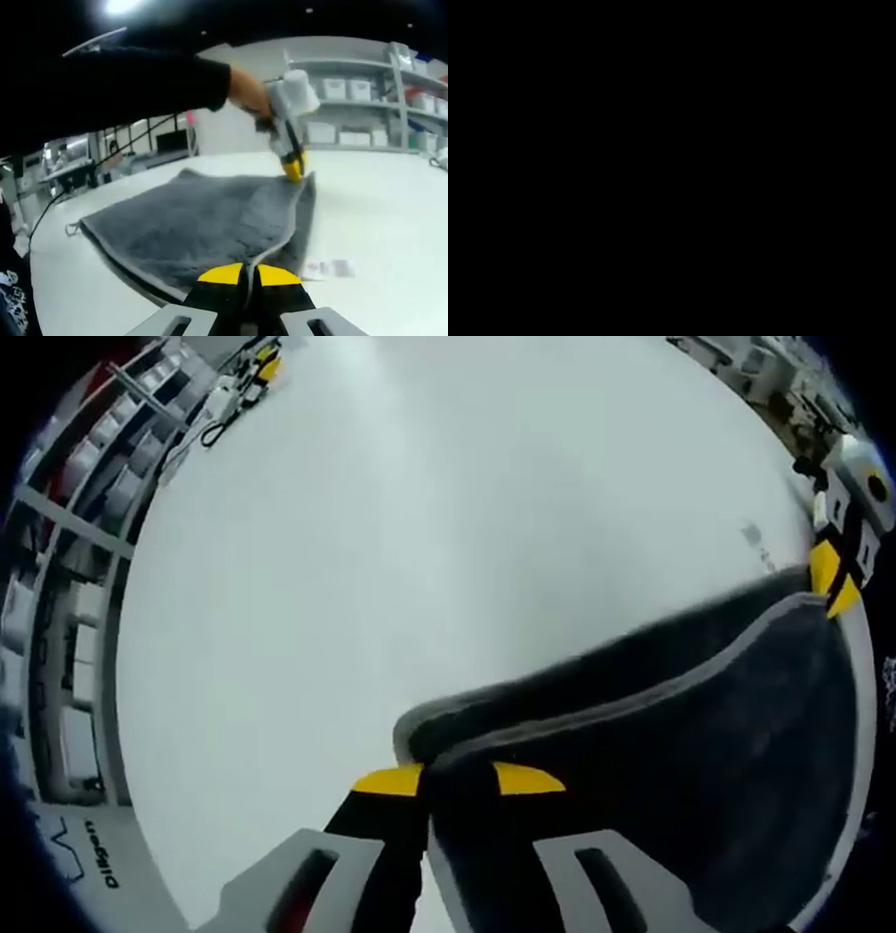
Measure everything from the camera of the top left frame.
Which one is less deep in the scene, the small white label at pixel (328, 268) or the dark grey towel at pixel (192, 223)? The small white label.
I want to know how far the point at (326, 299) is from the camera. In mm, please. 78 millimetres.
Relative to the point at (342, 289), how far back does the point at (110, 168) sit (mm)? 2565 millimetres.
how far between the dark grey towel at pixel (192, 223) and the point at (326, 299)
In mm, please. 175 millimetres.
How far from the camera would you say the point at (295, 85) is (mm)? 230 millimetres.
Pick the nearer of the point at (243, 329) and the point at (267, 55). The point at (243, 329).
How far does the point at (385, 149) lie from the point of view of this shot (mm)? 1487 millimetres.
